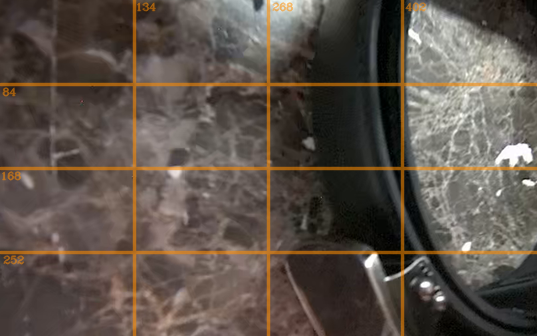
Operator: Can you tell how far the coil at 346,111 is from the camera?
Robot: 11.5 centimeters
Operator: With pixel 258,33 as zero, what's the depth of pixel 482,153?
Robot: 2.2 centimeters
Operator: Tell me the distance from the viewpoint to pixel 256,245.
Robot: 12.5 centimeters
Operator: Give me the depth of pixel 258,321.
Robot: 12.3 centimeters
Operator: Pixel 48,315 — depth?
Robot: 11.1 centimeters
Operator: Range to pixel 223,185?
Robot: 12.4 centimeters
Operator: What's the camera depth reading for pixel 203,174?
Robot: 12.3 centimeters
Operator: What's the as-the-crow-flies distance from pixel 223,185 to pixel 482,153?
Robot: 9.3 centimeters
